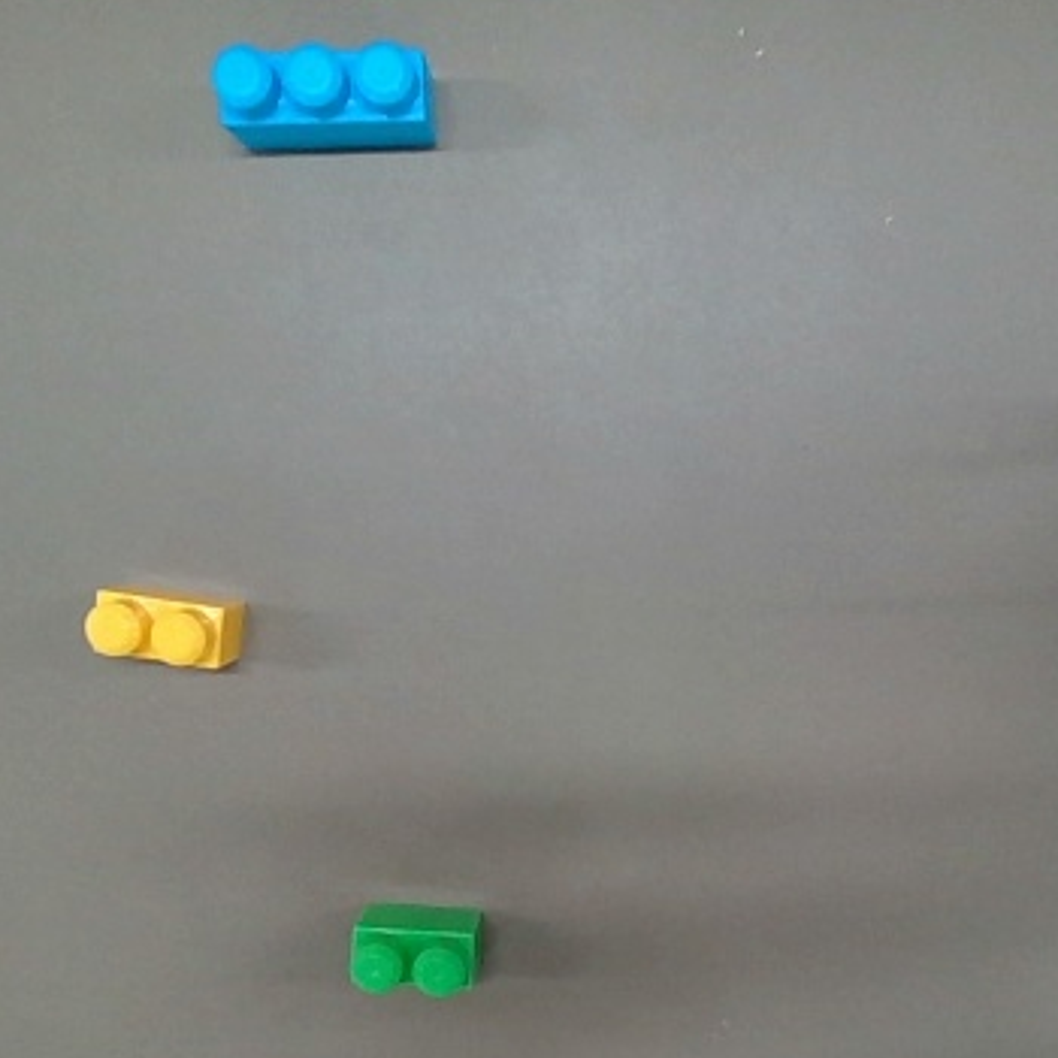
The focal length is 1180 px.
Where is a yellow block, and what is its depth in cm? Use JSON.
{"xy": [191, 633], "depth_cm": 56.7}
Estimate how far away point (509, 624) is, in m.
0.62
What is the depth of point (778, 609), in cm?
61.8
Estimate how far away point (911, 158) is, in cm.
58.0
